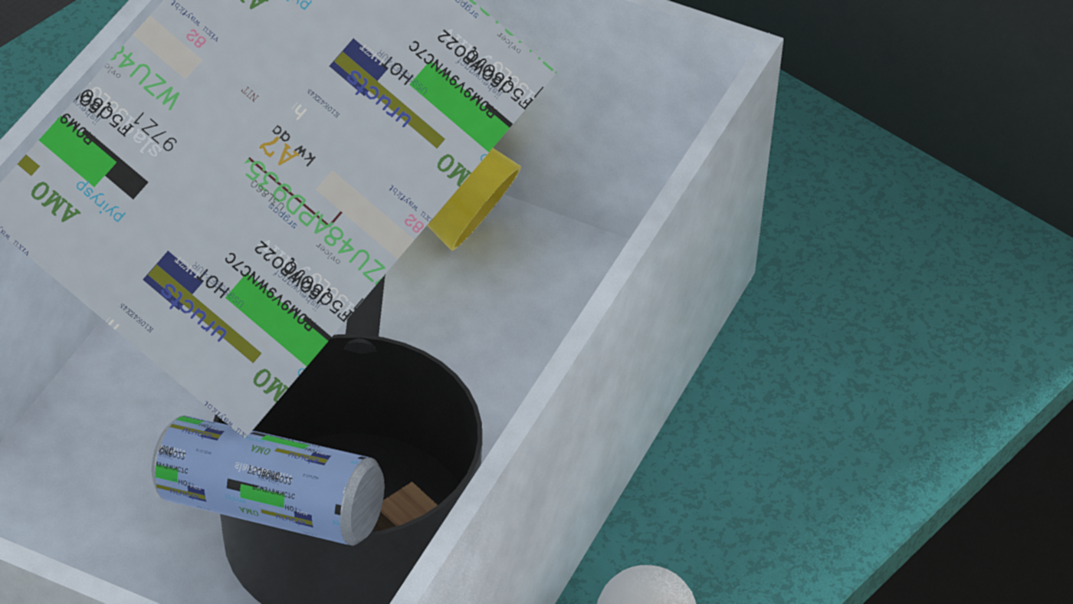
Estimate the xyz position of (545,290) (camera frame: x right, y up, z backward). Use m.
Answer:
(0.006, 0.008, -1.955)

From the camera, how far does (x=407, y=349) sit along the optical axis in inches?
70.28

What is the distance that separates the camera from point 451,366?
1902 millimetres

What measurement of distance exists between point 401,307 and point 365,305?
137 millimetres

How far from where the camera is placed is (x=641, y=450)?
1.843 m

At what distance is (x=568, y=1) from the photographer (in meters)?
1.866

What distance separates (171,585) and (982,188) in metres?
0.684

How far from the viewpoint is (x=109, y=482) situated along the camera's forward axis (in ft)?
5.976

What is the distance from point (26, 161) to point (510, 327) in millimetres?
411

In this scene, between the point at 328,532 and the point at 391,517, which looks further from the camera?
the point at 391,517

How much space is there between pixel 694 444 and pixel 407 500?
21.3cm

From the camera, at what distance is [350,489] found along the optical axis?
63.75 inches

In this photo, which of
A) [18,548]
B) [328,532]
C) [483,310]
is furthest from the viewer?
[483,310]

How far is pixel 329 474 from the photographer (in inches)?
63.98

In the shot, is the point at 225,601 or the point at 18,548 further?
the point at 225,601

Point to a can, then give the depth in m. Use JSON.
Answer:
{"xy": [268, 480], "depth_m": 1.634}

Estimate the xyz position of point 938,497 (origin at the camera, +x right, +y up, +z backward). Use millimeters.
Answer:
(267, -130, -1837)

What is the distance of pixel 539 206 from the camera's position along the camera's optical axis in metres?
2.014
